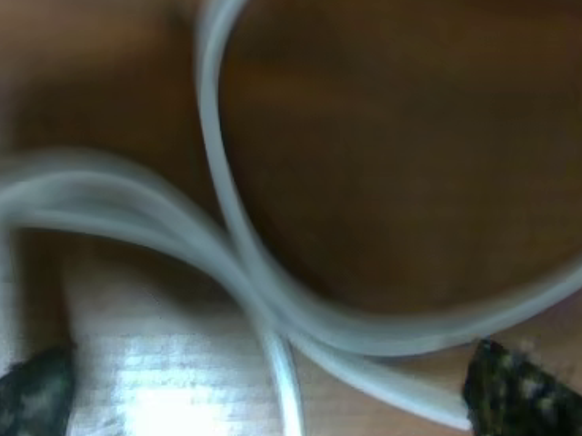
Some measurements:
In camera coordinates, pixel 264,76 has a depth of 9.1 cm.
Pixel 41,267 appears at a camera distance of 9.2 cm.
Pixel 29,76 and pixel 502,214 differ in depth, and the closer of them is pixel 29,76.
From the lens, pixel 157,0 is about 8.5 cm away.
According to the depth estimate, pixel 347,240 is 10.2 cm from the camera.
